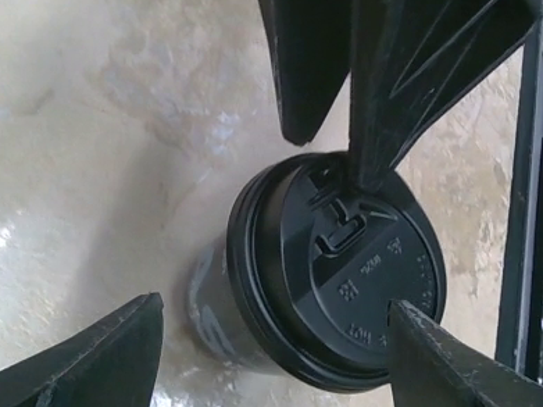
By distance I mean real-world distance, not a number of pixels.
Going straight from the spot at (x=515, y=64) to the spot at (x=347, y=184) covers 14 in.
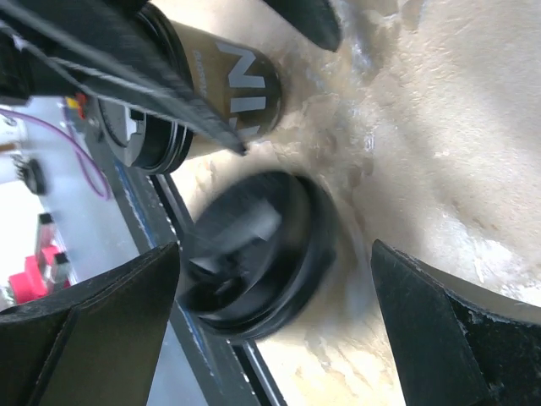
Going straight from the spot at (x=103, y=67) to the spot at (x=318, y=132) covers 5 in.
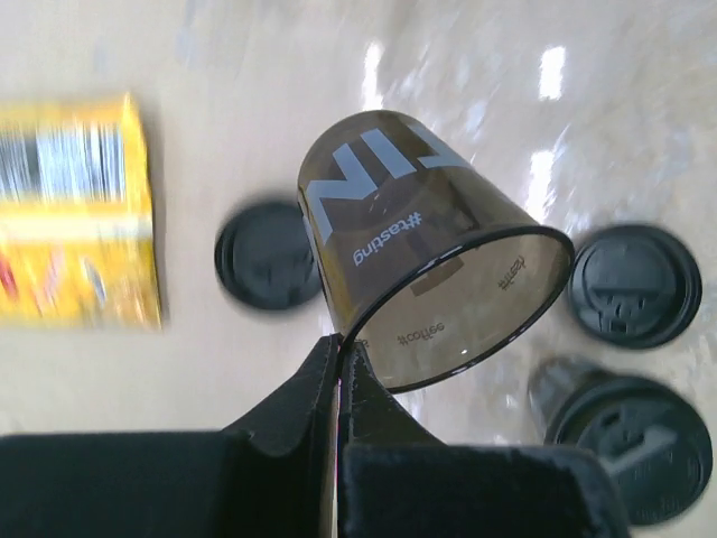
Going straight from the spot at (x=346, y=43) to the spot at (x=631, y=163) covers 9 in.
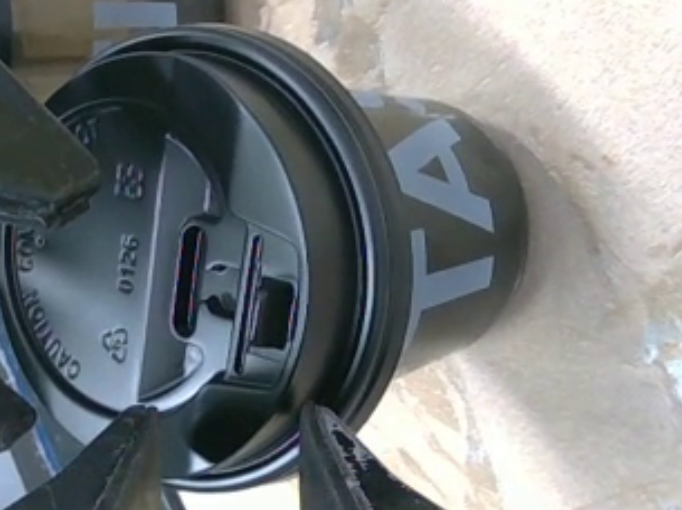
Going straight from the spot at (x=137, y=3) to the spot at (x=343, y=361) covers 7 in.
